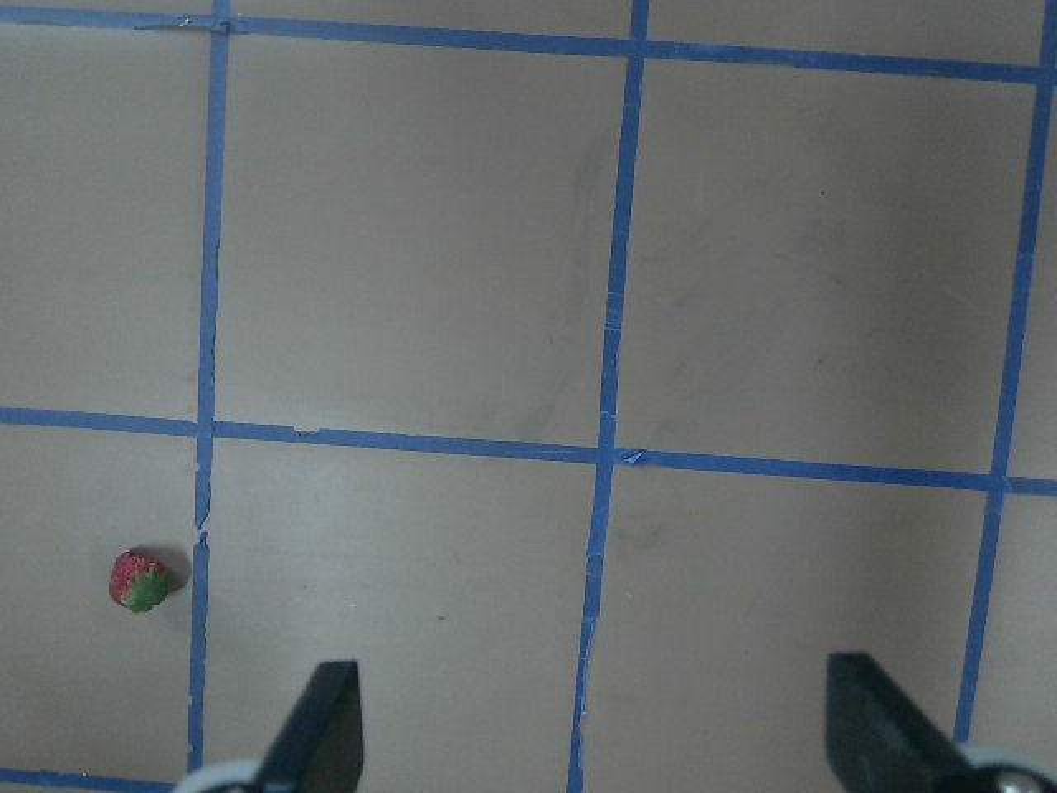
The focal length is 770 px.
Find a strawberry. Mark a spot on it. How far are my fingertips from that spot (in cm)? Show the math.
Where the fingertips would meet: at (589, 675), depth: about 16.0 cm
Strawberry: at (141, 582), depth: about 45.4 cm
Ahead = object depth - fingertip depth = 45.4 - 16.0 = 29.4 cm
Right of the fingertips: about -24.3 cm
Down from the fingertips: about 5.1 cm
Distance = sqrt(ahead^2 + right^2 + down^2) = sqrt(29.4^2 + (-24.3)^2 + 5.1^2) = 38.5 cm
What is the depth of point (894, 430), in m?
0.458
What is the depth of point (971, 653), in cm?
47.2
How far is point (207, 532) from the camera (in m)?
0.473
